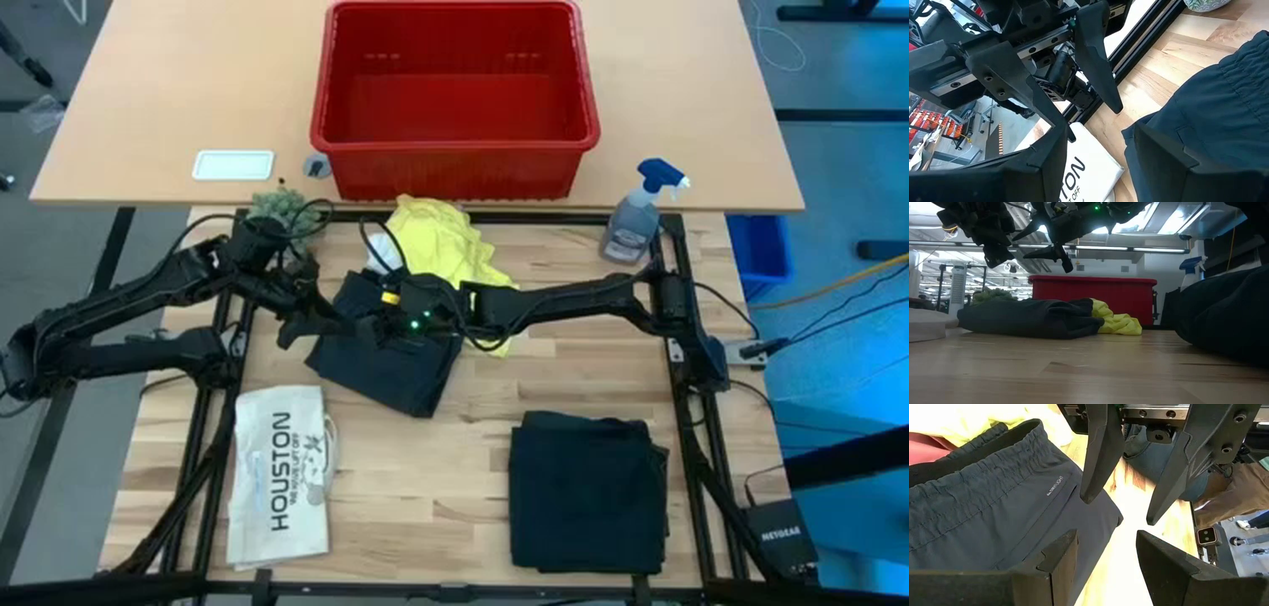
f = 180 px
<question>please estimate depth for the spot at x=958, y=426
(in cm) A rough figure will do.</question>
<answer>21</answer>
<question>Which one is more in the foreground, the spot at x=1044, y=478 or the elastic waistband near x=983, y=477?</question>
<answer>elastic waistband near x=983, y=477</answer>
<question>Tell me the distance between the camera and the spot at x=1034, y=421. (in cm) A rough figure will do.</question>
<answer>26</answer>
